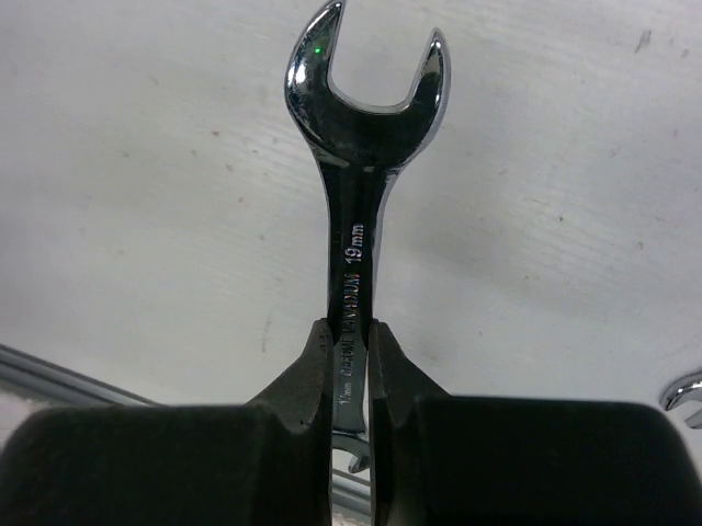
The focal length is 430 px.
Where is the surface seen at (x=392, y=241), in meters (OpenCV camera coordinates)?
(0.016, -0.011, 0.198)

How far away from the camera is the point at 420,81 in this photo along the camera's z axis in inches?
3.86

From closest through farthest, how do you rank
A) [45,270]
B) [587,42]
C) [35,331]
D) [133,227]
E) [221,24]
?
[587,42], [221,24], [133,227], [45,270], [35,331]

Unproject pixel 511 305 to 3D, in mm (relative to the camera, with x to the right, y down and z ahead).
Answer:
(72, 18, 201)

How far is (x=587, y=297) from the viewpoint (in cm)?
19.2

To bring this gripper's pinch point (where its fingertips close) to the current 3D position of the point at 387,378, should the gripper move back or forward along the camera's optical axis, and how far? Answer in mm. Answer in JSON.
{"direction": "back", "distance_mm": 56}

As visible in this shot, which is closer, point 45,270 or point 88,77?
point 88,77

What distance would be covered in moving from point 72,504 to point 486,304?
191mm

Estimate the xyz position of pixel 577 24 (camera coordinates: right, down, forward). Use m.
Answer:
(0.077, -0.084, 0.149)

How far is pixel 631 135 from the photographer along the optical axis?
0.528ft

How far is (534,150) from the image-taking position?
0.170m

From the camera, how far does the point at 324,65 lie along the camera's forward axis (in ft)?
0.319

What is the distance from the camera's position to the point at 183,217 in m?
0.214

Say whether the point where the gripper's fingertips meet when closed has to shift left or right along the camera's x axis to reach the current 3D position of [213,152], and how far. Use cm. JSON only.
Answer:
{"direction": "left", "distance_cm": 6.3}

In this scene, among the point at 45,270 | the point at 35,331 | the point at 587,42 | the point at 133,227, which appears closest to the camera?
the point at 587,42

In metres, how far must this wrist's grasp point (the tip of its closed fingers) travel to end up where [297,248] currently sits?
0.074

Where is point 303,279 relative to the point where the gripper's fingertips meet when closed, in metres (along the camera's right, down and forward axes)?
(-0.025, -0.016, 0.068)

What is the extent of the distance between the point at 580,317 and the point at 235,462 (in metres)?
0.200

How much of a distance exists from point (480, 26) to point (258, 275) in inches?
5.82

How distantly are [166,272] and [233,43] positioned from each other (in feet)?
0.400

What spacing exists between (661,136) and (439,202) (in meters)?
0.085

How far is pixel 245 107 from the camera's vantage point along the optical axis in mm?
184

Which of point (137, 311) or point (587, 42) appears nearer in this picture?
point (587, 42)

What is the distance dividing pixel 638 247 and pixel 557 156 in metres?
0.053

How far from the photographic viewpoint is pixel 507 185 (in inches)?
7.00

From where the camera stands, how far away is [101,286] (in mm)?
245
